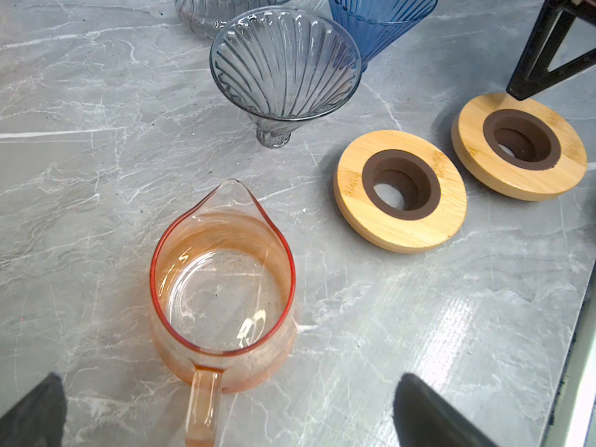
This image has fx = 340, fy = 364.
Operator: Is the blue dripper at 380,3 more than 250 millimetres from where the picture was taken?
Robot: Yep.
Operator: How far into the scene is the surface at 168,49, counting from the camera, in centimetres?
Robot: 34 centimetres.
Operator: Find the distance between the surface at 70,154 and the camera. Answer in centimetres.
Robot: 27 centimetres.
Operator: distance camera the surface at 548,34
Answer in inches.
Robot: 12 inches.
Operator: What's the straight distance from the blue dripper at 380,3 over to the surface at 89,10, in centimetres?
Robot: 32 centimetres.
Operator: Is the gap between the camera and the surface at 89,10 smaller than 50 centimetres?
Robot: Yep.
